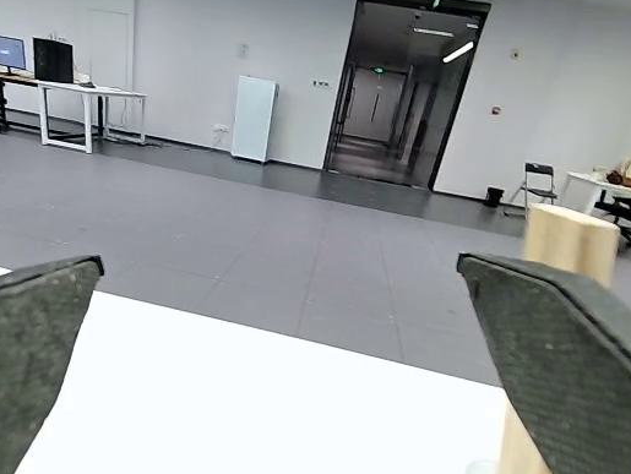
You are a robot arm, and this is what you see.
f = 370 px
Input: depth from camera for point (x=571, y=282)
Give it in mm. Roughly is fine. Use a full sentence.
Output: The distance between the lens and point (x=571, y=282) is 69 millimeters.
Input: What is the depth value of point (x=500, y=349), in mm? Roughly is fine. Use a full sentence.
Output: Point (x=500, y=349) sits 82 millimeters from the camera.
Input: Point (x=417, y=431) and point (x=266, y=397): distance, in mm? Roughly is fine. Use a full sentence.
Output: The estimated distance from point (x=266, y=397) to point (x=417, y=431) is 143 millimeters.
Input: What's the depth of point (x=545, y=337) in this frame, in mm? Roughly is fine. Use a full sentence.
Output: The distance from the camera to point (x=545, y=337) comes out to 68 millimeters.
